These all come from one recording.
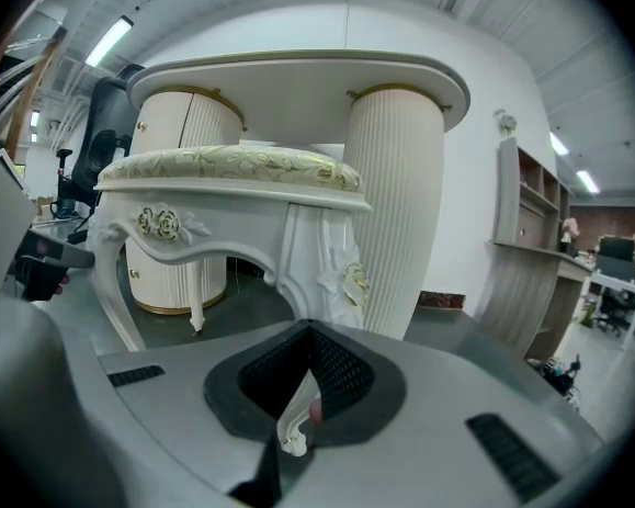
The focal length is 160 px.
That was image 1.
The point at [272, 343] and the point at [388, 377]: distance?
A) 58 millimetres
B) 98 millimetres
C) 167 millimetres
A
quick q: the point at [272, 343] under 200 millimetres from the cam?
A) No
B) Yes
B
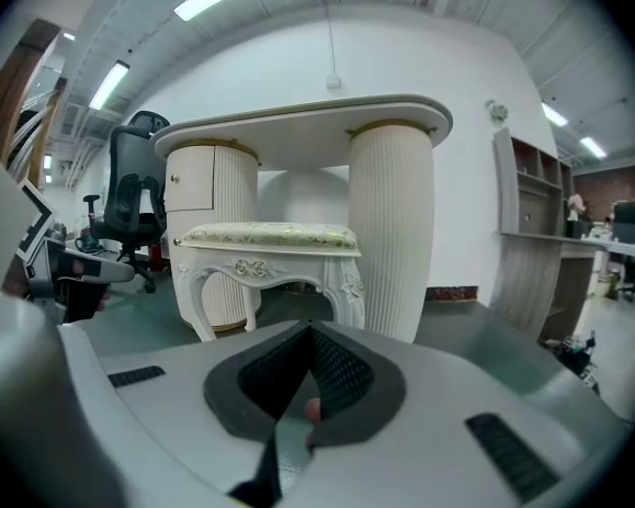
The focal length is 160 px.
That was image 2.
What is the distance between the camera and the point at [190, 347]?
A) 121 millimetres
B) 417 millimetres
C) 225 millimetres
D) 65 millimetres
D
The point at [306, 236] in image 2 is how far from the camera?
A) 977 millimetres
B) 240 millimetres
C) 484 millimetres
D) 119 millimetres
B
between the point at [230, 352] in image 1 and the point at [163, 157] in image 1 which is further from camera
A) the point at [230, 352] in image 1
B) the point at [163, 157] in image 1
B
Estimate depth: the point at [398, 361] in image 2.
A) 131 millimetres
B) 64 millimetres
B
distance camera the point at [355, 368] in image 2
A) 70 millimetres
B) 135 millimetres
A
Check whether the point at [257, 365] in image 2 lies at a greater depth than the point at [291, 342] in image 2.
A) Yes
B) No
B
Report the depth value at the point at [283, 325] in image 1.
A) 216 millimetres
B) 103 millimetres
B
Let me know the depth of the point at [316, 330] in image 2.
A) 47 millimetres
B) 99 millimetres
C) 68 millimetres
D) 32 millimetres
B
